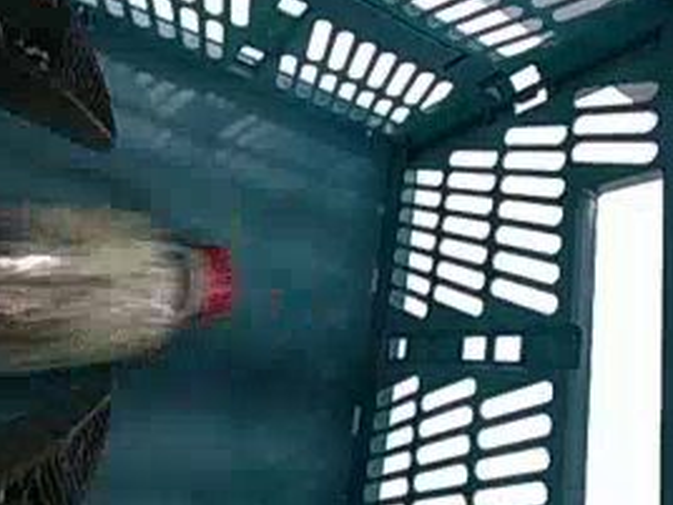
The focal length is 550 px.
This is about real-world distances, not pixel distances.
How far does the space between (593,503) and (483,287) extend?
113 millimetres

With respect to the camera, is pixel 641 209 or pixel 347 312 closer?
pixel 641 209

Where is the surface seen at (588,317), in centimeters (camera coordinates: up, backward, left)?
(-2.8, -23.1, -10.6)

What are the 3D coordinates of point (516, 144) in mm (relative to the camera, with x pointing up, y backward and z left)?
(57, -294, -96)

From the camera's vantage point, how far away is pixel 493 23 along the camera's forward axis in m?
0.25

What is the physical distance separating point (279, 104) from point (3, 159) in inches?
6.36

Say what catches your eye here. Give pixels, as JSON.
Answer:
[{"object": "red-capped bottle", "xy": [41, 292]}]

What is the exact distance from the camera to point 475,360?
281mm

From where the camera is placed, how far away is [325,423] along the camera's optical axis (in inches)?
13.31

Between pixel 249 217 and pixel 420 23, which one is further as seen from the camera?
pixel 249 217

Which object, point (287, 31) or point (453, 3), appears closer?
point (453, 3)

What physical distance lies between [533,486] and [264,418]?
15.4 cm

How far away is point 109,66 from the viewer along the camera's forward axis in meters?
0.30

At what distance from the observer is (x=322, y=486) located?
33.1 centimetres

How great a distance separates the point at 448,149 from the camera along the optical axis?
343 millimetres

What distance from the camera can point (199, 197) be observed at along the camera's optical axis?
0.32 m

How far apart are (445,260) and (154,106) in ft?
0.62

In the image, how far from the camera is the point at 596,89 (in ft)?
0.84
